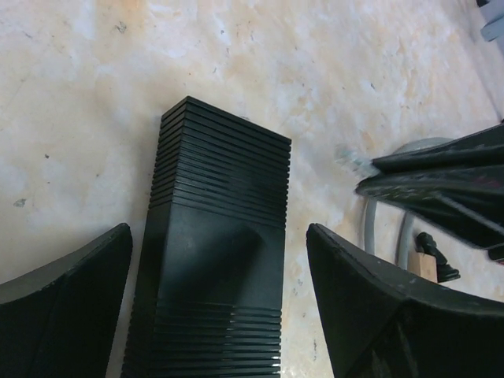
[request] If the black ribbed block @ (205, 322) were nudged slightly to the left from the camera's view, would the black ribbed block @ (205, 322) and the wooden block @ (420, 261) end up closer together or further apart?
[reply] Further apart
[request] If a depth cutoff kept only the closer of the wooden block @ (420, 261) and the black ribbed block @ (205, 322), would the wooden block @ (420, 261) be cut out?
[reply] Yes
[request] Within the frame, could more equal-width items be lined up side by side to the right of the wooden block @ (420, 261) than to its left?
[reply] No
